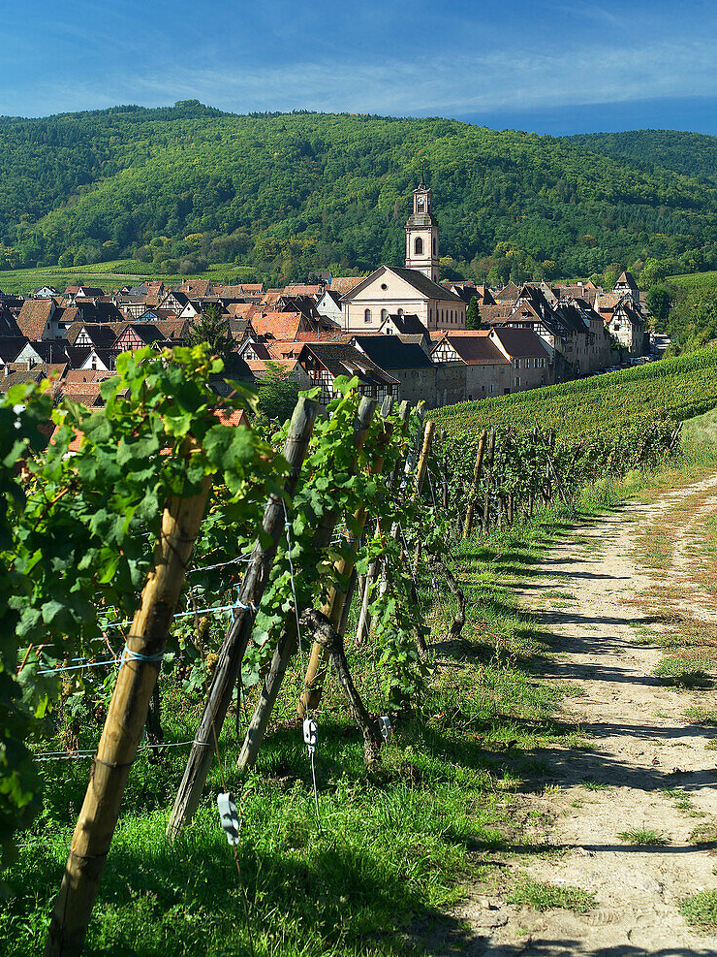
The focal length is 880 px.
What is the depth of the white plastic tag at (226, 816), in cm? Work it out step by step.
Endpoints: (224, 792), (234, 846)
Real size ≈ 21.8 cm
Size in the image = √((234 − 224)² + (846 − 792)²) = 55 px
Distance = focal length × real size / size in the image = 880 × 21.8 / 55 = 348.8 cm
